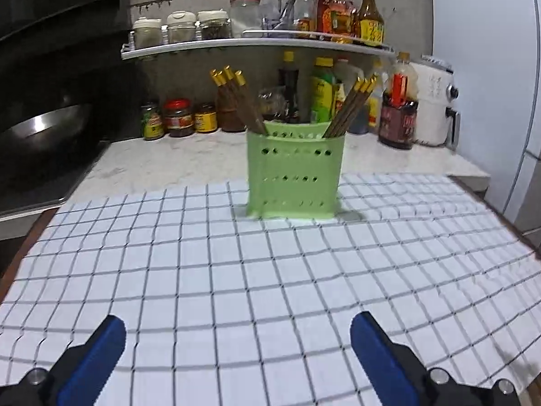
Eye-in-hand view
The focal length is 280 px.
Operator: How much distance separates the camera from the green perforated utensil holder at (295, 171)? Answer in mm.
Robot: About 378 millimeters.
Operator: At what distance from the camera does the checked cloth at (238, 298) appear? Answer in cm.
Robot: About 30.1 centimeters.
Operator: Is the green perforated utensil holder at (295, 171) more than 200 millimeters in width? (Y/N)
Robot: N.
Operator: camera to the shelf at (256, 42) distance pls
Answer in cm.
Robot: About 60.4 centimeters.
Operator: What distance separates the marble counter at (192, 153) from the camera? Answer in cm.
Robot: About 68.3 centimeters.
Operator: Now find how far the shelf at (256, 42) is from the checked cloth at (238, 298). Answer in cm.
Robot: About 66.2 centimeters.
